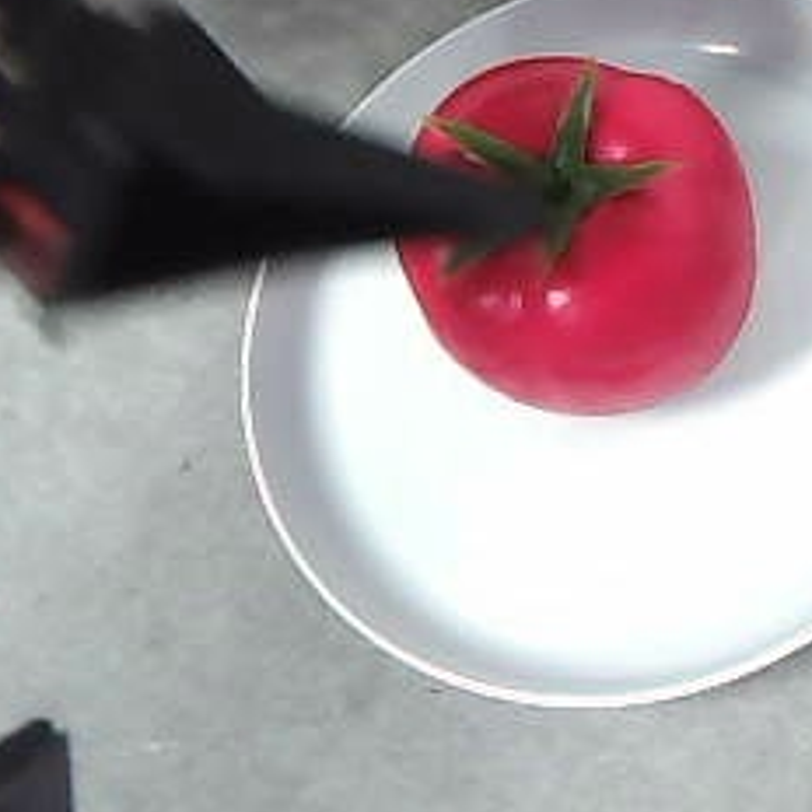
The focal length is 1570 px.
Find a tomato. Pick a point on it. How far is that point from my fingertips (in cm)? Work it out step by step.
Where the fingertips would meet: pixel (554, 766), depth ≈ 12.3 cm
Tomato: pixel (589, 239), depth ≈ 31.7 cm
Ahead = object depth − fingertip depth = 31.7 − 12.3 = 19.4 cm
Right of the fingertips ≈ 0.9 cm
Down from the fingertips ≈ -5.9 cm
Total distance = √(ahead² + right² + down²) = √(19.4² + 0.9² + (-5.9)²) = 20.3 cm
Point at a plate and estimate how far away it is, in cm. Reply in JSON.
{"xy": [799, 502], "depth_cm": 35.2}
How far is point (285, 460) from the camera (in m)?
0.385
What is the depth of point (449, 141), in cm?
33.2
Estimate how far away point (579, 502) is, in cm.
36.8
